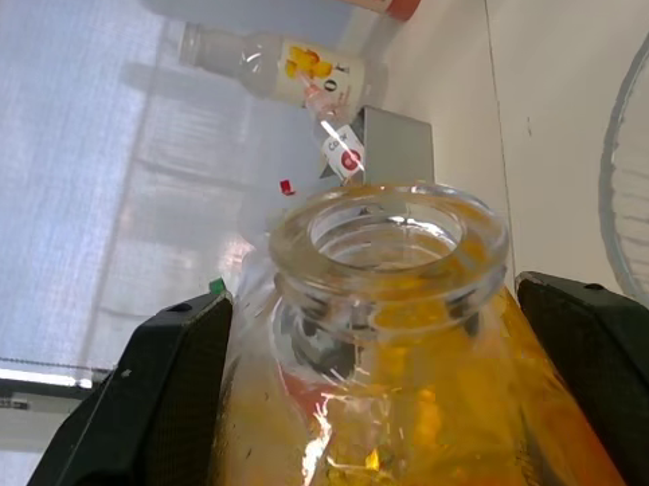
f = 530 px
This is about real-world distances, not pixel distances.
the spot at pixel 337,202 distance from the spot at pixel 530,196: 7 inches
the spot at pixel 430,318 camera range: 3 inches
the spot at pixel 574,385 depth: 3 inches
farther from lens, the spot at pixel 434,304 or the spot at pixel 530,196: the spot at pixel 530,196
